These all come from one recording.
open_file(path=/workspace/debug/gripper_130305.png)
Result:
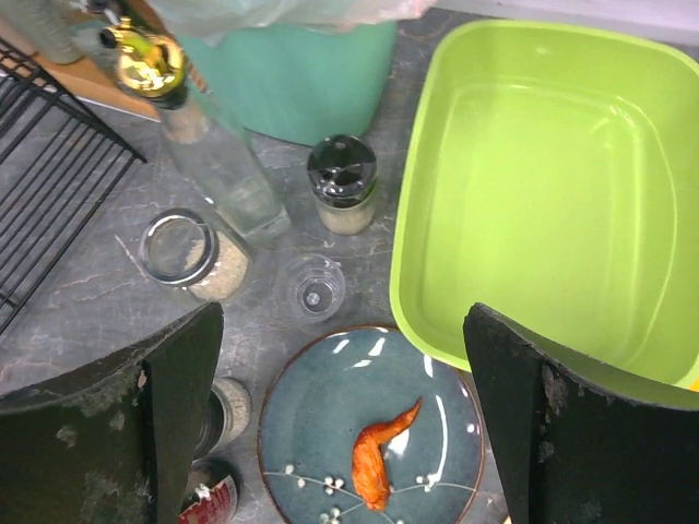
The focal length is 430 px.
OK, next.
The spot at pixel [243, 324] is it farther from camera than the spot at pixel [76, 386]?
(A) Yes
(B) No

A

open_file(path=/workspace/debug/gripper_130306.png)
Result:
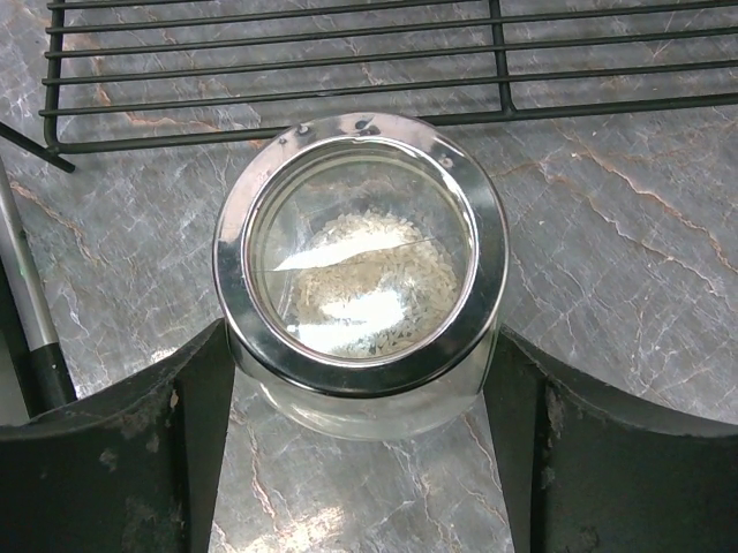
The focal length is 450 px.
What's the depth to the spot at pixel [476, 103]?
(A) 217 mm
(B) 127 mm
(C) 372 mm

A

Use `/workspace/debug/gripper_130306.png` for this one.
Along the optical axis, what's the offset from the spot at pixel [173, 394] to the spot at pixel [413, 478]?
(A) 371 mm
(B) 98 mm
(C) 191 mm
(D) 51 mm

B

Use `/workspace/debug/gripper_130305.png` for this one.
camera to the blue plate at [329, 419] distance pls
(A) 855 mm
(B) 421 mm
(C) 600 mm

B

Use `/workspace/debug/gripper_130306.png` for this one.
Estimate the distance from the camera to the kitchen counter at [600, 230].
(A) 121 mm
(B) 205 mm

B

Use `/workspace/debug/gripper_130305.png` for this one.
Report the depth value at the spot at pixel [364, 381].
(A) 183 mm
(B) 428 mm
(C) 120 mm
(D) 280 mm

B

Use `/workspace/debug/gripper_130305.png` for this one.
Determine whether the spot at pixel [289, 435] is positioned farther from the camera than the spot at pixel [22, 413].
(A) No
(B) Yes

B

